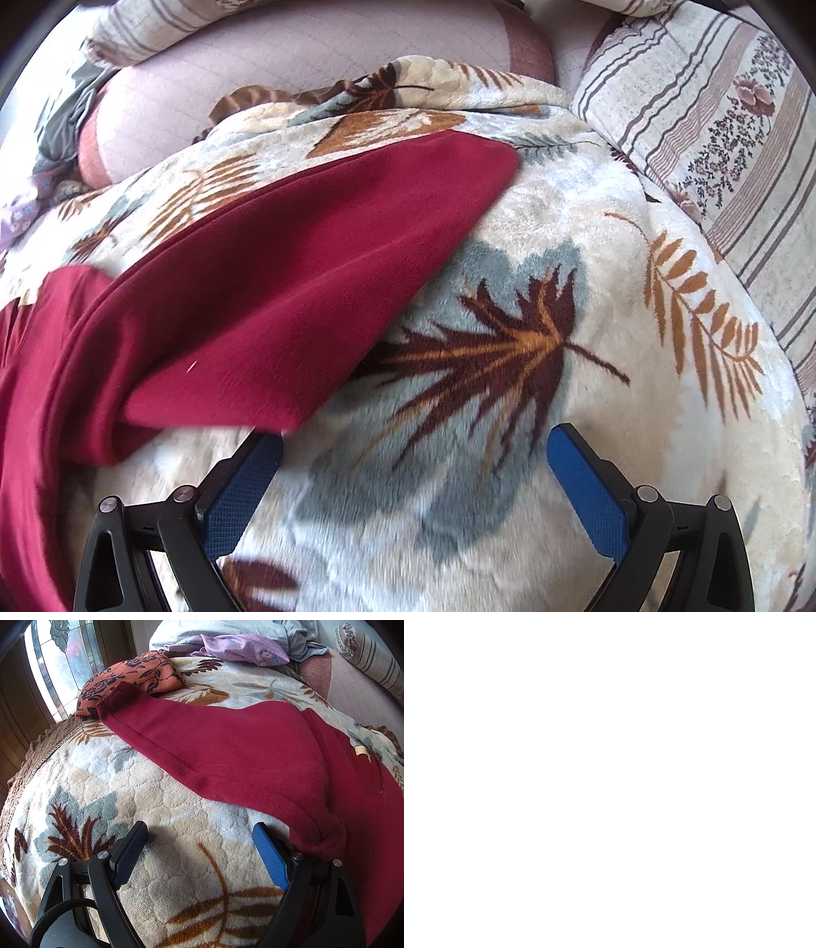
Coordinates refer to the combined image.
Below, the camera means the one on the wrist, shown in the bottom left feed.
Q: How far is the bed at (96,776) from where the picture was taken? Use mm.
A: around 149 millimetres
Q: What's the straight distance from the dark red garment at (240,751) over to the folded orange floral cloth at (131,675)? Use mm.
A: around 260 millimetres
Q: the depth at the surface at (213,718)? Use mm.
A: around 183 millimetres
